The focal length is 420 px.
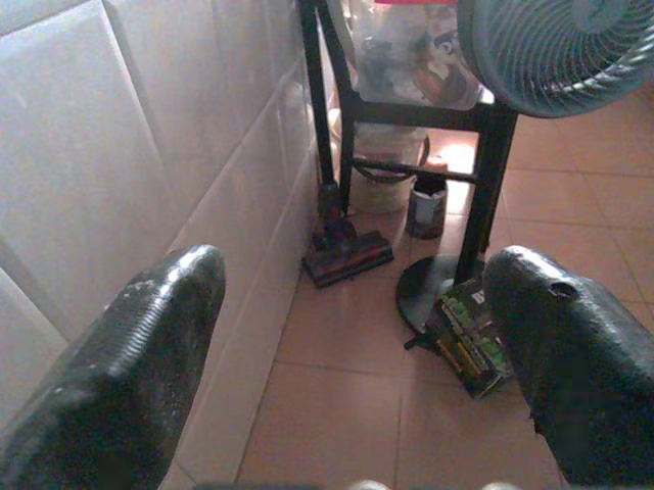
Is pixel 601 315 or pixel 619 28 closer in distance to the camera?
pixel 601 315

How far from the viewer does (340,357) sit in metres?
0.833

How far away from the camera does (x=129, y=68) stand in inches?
13.25

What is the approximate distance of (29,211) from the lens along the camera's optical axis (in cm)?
26.2

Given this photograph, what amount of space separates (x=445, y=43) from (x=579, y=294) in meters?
0.717

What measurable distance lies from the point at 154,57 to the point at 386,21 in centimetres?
47.3

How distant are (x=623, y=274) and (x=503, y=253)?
3.360ft

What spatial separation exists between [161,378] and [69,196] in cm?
27.8

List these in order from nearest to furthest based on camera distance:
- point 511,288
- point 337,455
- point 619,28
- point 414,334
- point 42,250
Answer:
point 511,288 → point 42,250 → point 619,28 → point 337,455 → point 414,334

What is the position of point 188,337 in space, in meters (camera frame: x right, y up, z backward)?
(-0.026, -0.017, -0.078)

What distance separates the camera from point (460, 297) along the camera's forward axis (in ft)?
2.497

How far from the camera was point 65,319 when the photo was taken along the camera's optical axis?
0.298m

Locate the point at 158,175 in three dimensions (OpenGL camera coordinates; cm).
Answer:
(-16.0, 6.5, -39.0)

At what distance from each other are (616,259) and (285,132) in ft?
2.625

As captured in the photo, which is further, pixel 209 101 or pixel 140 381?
pixel 209 101

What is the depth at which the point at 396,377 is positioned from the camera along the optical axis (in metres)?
0.803

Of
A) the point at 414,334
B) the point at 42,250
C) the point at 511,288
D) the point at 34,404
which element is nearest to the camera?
the point at 34,404

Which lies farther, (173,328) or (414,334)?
(414,334)

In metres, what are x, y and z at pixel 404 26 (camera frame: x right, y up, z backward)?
(0.126, 0.368, -0.697)

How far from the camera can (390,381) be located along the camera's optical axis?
2.622 ft

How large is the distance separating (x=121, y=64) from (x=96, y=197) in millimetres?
108

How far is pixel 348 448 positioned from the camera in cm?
71.7

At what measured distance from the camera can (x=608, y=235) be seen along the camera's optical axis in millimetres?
1003
